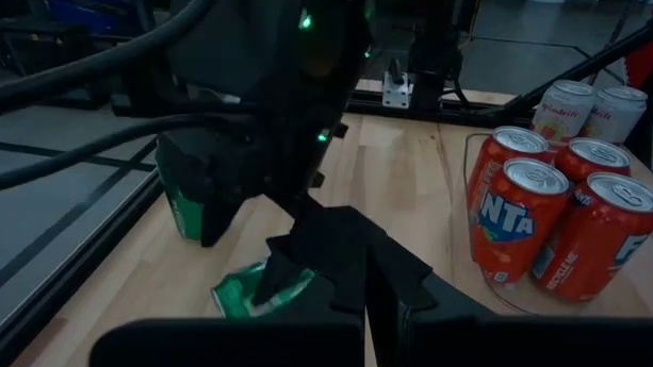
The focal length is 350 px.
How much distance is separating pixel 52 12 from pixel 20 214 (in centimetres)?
208.7

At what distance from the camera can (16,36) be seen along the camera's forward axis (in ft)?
7.70

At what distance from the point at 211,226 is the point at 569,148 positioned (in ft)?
1.17

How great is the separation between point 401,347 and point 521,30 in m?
5.29

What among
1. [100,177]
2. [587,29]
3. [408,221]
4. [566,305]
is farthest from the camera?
[587,29]

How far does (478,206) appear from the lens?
35.5 centimetres

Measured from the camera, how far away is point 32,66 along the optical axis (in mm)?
2471

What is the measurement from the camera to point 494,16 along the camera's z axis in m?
4.88

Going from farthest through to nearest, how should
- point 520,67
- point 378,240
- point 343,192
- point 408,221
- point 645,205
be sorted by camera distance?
point 520,67 > point 343,192 > point 408,221 > point 645,205 > point 378,240

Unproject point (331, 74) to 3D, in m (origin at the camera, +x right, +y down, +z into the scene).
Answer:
(0.003, -0.057, 0.180)

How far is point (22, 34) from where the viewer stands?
91.69 inches

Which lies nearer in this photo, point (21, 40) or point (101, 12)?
point (21, 40)

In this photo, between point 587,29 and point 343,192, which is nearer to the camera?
point 343,192

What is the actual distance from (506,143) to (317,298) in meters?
0.35

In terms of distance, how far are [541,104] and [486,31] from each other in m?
4.42

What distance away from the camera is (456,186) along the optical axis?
501mm

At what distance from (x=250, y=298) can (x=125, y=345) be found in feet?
0.80

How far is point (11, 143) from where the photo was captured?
6.983ft

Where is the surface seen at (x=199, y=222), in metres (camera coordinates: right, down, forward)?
(-0.136, 0.042, 0.370)

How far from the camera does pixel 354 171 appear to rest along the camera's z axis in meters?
0.52

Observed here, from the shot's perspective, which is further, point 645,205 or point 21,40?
point 21,40

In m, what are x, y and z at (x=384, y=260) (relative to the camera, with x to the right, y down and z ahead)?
(0.013, 0.018, 0.080)

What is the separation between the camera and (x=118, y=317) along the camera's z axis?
32.0 centimetres
